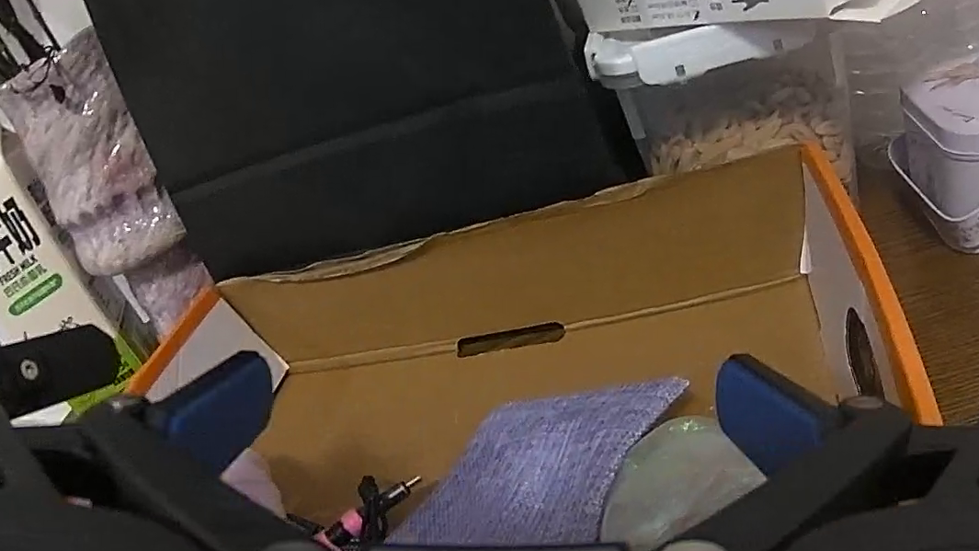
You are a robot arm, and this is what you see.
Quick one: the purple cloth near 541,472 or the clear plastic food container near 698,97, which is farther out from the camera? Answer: clear plastic food container
